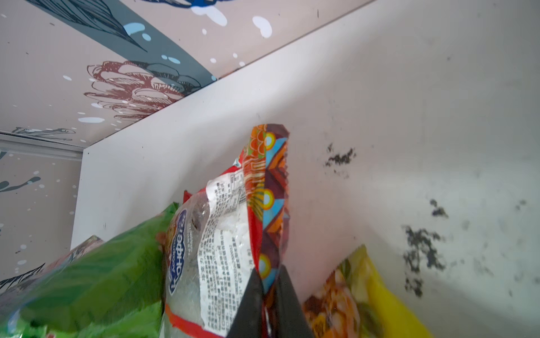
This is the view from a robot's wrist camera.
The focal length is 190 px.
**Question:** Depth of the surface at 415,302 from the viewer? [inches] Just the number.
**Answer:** 5.5

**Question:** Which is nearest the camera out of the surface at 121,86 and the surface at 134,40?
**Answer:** surface at 134,40

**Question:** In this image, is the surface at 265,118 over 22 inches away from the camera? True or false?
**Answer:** false

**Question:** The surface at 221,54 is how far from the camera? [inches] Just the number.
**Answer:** 10.6

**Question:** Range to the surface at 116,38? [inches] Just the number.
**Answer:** 9.7

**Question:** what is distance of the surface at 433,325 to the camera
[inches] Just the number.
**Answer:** 5.3

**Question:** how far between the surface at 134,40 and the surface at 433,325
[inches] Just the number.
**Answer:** 16.2

